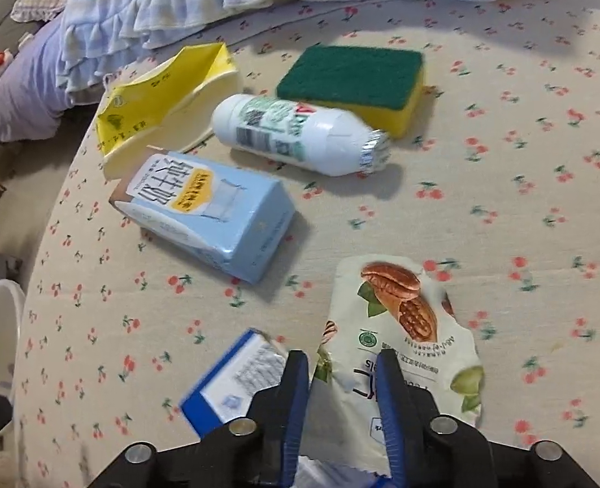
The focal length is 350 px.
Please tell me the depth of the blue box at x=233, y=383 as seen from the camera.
~14.3 cm
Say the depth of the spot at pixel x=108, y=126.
~23.6 cm
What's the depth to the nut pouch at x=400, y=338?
~12.5 cm
